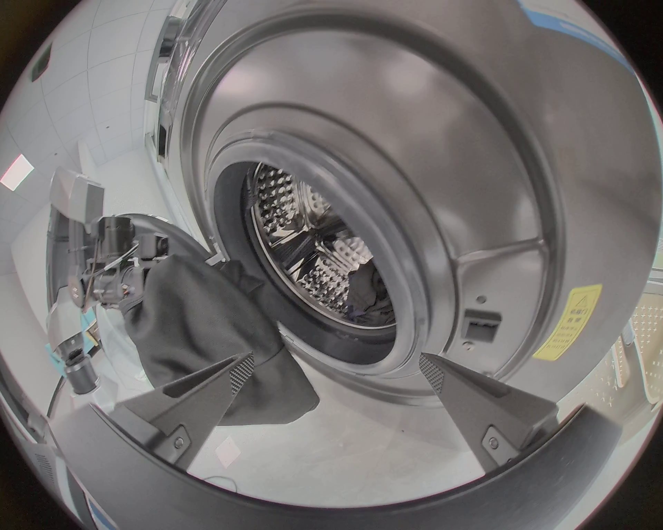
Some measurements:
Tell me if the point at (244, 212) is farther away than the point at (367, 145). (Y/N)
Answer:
Y
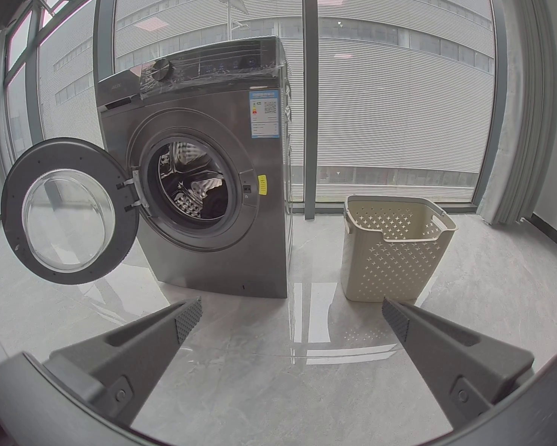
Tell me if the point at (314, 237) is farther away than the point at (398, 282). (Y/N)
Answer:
Y
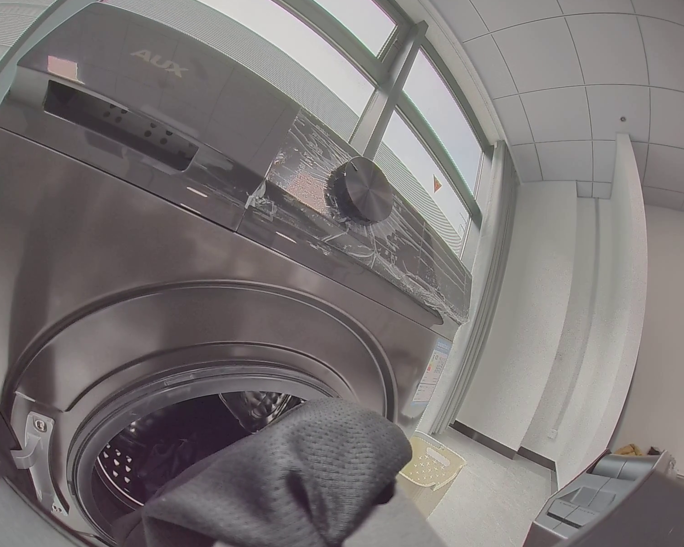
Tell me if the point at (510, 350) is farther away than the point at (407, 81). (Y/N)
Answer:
Y
